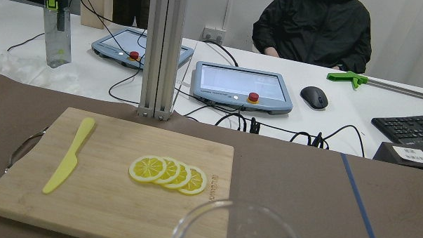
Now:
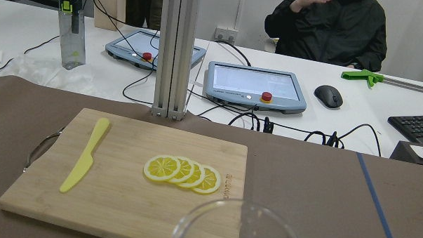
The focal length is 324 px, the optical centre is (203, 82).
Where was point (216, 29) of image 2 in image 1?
[204, 29]
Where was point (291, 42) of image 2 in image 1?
[279, 43]
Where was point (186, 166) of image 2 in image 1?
[172, 167]
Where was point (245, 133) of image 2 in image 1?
[232, 133]
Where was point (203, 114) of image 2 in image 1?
[189, 114]
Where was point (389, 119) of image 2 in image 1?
[373, 120]
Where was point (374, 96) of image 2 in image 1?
[359, 97]
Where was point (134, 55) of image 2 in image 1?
[121, 53]
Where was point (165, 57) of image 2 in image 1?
[152, 56]
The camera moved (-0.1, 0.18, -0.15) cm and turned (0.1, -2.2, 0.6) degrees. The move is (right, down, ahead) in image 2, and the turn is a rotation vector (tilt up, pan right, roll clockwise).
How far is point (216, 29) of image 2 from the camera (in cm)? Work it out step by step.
Same point in image 1: (204, 29)
Lens distortion: small
Without the rotation = (204, 29) rotated by (-0.1, 2.2, -0.6) degrees = (216, 29)
Disparity in x = 216 - 216 = 0 px, too small to triangulate
Estimated depth ≈ 265.0 cm
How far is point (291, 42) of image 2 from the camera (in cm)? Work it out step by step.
Same point in image 1: (279, 43)
Lens distortion: small
Without the rotation = (279, 43) rotated by (-0.1, 2.2, -0.6) degrees = (292, 42)
Disparity in x = 292 - 291 = 1 px, too small to triangulate
Estimated depth ≈ 168.9 cm
